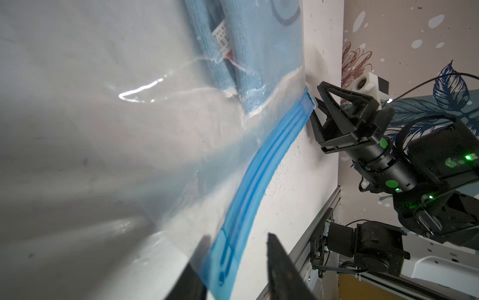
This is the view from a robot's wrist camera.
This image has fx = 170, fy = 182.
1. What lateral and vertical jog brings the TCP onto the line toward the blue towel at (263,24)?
Needs 0.8 inches right and 4.4 inches up to point at the blue towel at (263,24).
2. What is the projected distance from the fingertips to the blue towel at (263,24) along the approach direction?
Looks like 4.4 inches.
